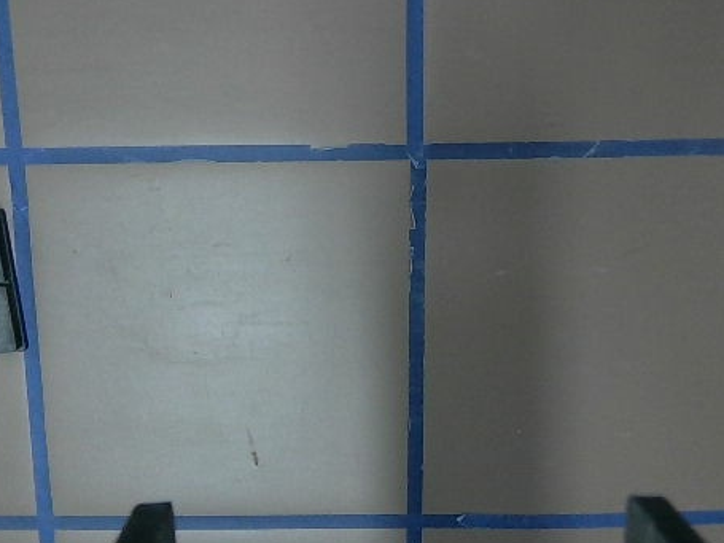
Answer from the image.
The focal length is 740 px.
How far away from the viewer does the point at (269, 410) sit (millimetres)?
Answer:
470 mm
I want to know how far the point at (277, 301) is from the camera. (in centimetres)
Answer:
45.5 cm
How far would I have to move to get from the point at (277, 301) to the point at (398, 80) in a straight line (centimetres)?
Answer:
15.2 cm
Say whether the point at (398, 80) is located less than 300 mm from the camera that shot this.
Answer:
no
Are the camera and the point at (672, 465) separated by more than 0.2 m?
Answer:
yes
